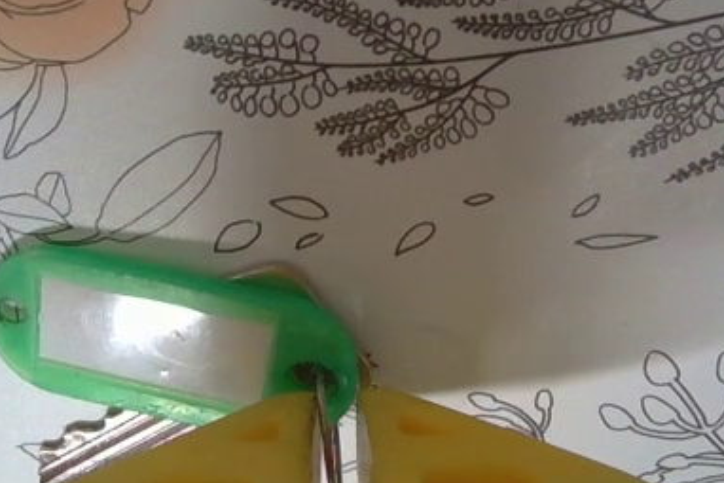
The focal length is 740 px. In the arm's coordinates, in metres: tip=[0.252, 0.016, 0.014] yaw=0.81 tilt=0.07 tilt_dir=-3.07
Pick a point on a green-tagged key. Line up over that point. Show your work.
Green-tagged key: pixel (162, 341)
Going straight down, the gripper lands at: (340, 388)
Error right in the image ≈ -0.022 m
Error up in the image ≈ 0.009 m
Image right, in the arm's axes = (cos(yaw), sin(yaw)) = (cos(0.81), sin(0.81)) = (0.689, 0.724)
Image up, in the arm's axes = (-sin(yaw), cos(yaw)) = (-0.724, 0.689)
Move = error right * image right + error up * image up = -0.022 * (0.689, 0.724) + 0.009 * (-0.724, 0.689) = (-0.022, -0.010) m
Goal = tip + move = (0.252, 0.016) + (-0.022, -0.010) = (0.230, 0.006) m
Distance to move = sqrt((-0.022)^2 + (-0.010)^2) = 0.024 m
Lined up before moving (within 0.02 m)? 0.024 >= 0.02, so no
